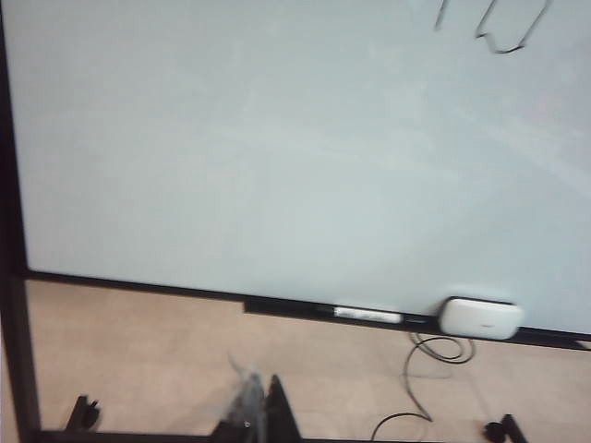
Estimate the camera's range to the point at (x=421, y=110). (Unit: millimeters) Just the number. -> 514
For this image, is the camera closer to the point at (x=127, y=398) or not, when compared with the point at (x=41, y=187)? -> no
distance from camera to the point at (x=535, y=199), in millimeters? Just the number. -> 594
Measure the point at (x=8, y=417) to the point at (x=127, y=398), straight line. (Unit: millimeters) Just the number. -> 284
